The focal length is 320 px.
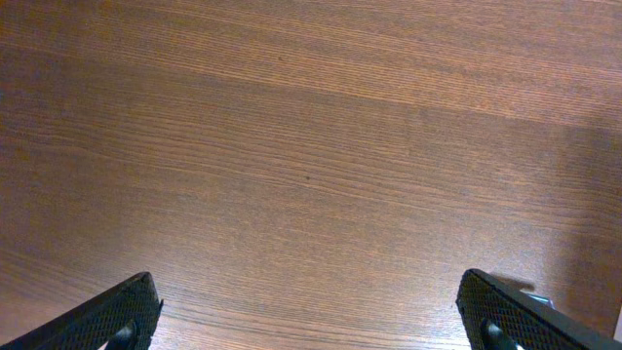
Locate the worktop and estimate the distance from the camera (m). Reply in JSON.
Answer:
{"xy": [291, 146], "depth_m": 0.326}

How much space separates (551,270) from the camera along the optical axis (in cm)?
31.5

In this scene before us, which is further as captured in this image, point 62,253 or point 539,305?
point 62,253

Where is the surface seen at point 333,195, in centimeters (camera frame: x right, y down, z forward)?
(2.3, 2.1, 32.5)

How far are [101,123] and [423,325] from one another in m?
0.401

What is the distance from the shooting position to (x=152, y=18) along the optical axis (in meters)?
0.330

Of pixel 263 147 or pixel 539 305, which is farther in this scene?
pixel 263 147

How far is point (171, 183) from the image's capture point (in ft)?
1.099

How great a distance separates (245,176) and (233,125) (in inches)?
2.16

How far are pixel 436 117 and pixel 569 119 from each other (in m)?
0.131

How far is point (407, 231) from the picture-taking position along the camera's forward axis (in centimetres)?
32.2

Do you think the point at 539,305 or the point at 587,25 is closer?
the point at 539,305

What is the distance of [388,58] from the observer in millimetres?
318

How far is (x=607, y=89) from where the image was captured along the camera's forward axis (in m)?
0.306

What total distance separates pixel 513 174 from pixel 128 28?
1.395 feet

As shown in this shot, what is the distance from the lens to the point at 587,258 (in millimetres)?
313

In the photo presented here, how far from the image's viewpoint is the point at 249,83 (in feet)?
1.071

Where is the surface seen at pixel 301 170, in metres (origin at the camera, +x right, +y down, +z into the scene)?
(-0.009, -0.005, 0.326)
